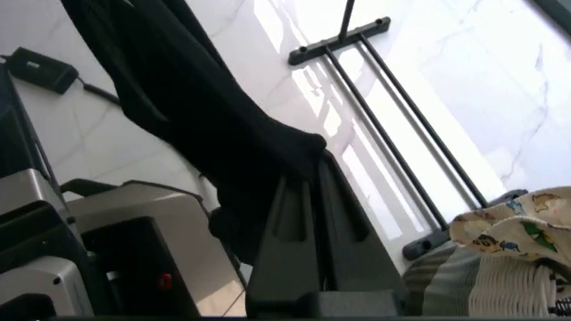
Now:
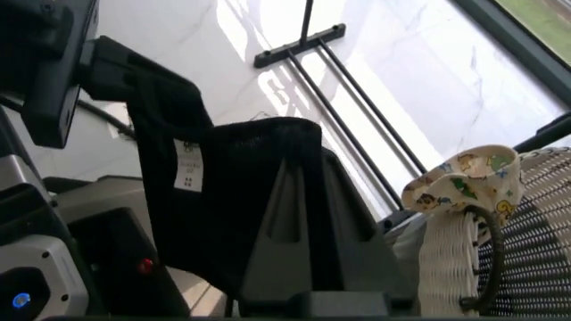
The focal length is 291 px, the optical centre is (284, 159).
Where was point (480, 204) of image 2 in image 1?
[561, 259]
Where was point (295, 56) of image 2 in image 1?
[333, 53]
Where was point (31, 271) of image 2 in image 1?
[40, 298]
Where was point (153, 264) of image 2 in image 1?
[171, 279]
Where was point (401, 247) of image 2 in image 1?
[444, 280]
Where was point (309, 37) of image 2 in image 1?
[349, 31]
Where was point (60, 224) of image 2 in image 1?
[75, 242]
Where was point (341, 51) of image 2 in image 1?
[383, 47]
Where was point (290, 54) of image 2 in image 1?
[327, 51]
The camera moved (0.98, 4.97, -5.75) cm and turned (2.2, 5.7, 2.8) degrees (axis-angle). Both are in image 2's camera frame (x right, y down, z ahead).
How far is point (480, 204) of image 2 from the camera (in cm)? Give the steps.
Same point in image 1: (561, 259)
Lens distortion: small
With the camera's turn undone = (561, 259) rotated by (-2.2, -5.7, -2.8) degrees = (518, 251)
Parallax in y = 251 - 204 = 47 px
Pixels from centre = 251 - 159 = 92 px
Depth = (focal length * move down - pixels from centre * move ahead) / parallax = (291 * 4.97 - 92 * (-5.75)) / 47 = (1446.27 - (-529)) / 47 = 1975.27 / 47 = 42.0 cm
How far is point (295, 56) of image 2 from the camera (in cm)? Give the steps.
Same point in image 1: (333, 53)
Lens distortion: small
With the camera's turn undone = (333, 53) rotated by (-2.2, -5.7, -2.8) degrees = (298, 65)
Parallax in y = 65 - 56 = 9 px, too small to triangulate
Depth ~ 109.4 cm
